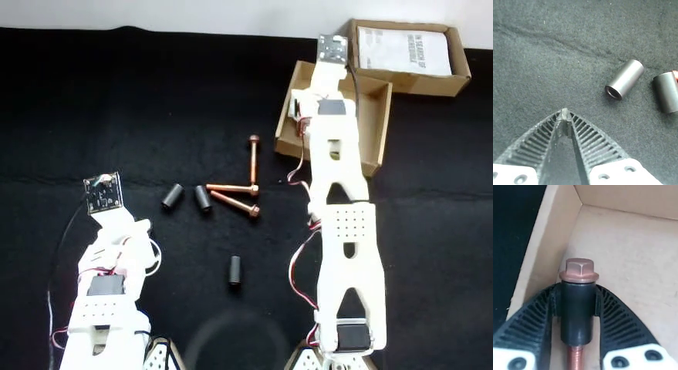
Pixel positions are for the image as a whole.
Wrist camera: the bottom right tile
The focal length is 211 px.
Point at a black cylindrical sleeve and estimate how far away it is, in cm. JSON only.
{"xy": [577, 320], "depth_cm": 11.6}
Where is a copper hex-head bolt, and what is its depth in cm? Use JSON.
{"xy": [579, 270], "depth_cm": 11.4}
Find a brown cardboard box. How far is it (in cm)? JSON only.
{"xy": [645, 192], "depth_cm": 12.2}
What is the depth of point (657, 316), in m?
0.131
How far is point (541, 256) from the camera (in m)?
0.114
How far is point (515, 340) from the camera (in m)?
0.085
